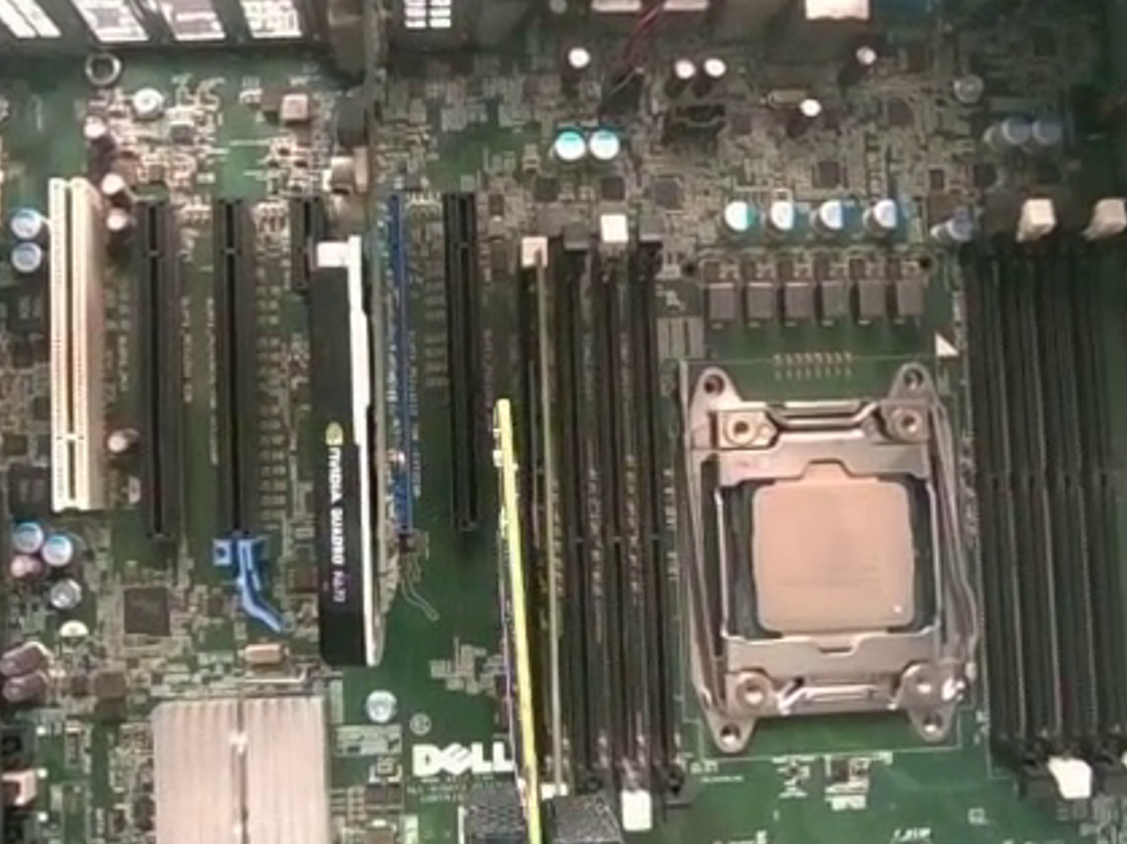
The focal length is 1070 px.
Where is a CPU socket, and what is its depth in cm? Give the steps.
Pixel: (823, 551)
Opposite edges: (816, 402), (836, 712)
Size in pixels = √((836 - 816)² + (712 - 402)²) = 311 px
Physical size ≈ 8.3 cm
Distance from the camera = focal length · physical size / size in pixels = 1070 · 8.3 / 311 = 28.6 cm
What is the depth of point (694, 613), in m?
0.288
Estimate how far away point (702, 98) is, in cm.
29.7
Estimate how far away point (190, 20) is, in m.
0.276
